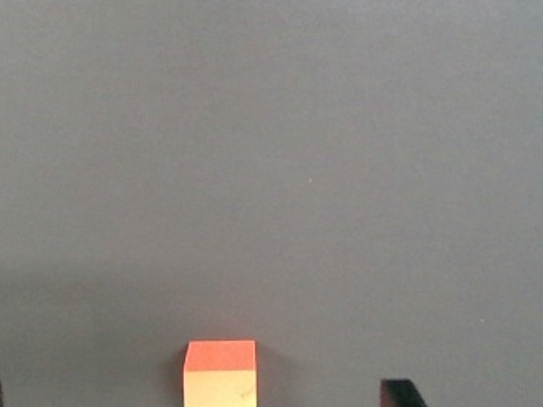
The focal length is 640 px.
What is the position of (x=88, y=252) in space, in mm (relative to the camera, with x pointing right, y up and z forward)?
(-166, -44, 570)

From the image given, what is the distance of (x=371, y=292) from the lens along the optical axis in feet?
1.933

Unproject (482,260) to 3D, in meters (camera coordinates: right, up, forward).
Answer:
(0.186, -0.050, 0.588)

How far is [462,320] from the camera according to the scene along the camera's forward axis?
59.8cm

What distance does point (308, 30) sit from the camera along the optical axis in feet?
1.774

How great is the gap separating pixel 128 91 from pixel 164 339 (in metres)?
0.228

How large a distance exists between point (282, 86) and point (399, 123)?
4.18 inches

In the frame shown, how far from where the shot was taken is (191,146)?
0.555 metres

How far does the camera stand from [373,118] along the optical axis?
558 mm

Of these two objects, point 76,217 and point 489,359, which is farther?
point 489,359

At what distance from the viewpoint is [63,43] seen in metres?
0.532

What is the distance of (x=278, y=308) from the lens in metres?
0.588

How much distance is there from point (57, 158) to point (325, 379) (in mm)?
317

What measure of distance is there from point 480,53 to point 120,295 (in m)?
0.380

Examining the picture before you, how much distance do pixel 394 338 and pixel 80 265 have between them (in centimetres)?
29.3

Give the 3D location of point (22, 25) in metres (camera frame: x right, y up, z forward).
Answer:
(-0.214, 0.153, 0.527)

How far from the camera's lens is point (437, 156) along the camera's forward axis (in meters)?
0.567

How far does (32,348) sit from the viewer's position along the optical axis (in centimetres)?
58.5

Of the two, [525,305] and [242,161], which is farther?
[525,305]

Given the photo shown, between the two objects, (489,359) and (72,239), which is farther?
(489,359)

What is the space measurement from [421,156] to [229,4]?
0.692 ft
